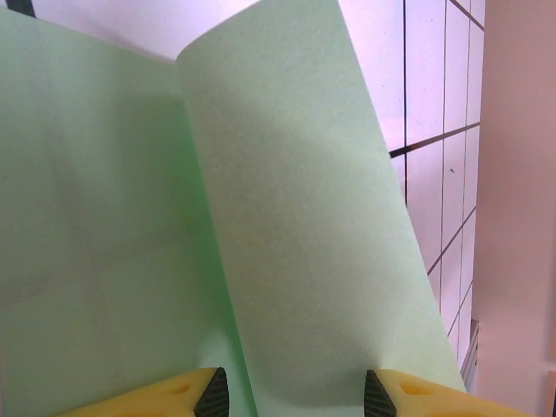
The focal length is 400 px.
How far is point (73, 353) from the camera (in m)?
0.074
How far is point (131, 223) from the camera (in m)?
0.082
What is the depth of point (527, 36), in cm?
48.2
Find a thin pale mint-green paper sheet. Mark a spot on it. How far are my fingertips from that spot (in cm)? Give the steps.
Where the fingertips would meet: at (296, 386), depth ≈ 9.4 cm
Thin pale mint-green paper sheet: at (330, 294), depth ≈ 8.7 cm
Forward = object depth - fingertip depth = 8.7 - 9.4 = -0.7 cm
Right of the fingertips ≈ 0.7 cm
Down from the fingertips ≈ -2.3 cm
Straight-line distance = √(forward² + right² + down²) = √((-0.7)² + 0.7² + (-2.3)²) = 2.5 cm
